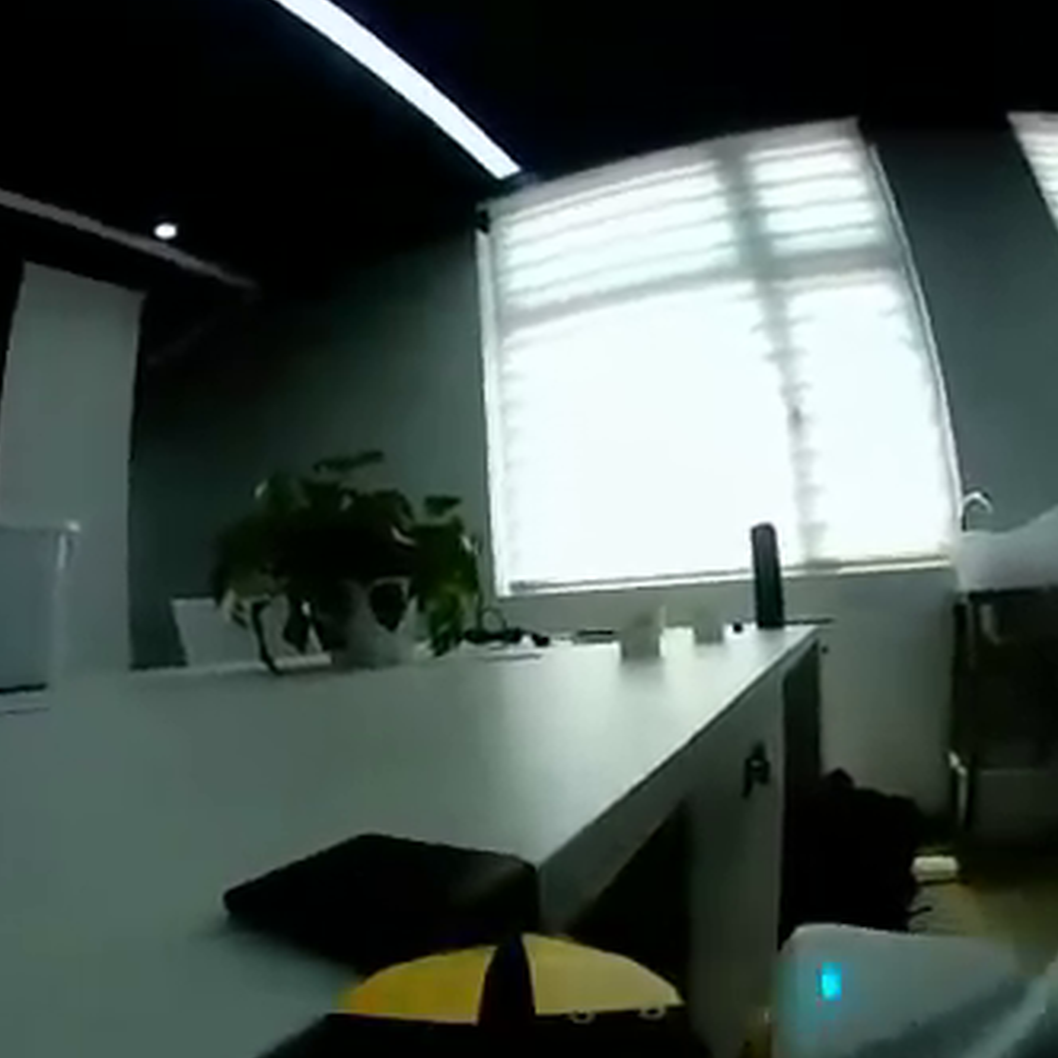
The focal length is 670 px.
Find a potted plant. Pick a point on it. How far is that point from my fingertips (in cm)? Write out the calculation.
Where the fingertips would meet: at (492, 875), depth ≈ 12.4 cm
Potted plant: at (339, 556), depth ≈ 93.9 cm
Forward = object depth - fingertip depth = 93.9 - 12.4 = 81.5 cm
Right of the fingertips ≈ -23.5 cm
Down from the fingertips ≈ -13.7 cm
Distance = sqrt(forward^2 + right^2 + down^2) = sqrt(81.5^2 + (-23.5)^2 + (-13.7)^2) = 85.9 cm
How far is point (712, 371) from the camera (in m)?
2.234
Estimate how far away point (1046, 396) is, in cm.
163.0
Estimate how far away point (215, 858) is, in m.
0.166
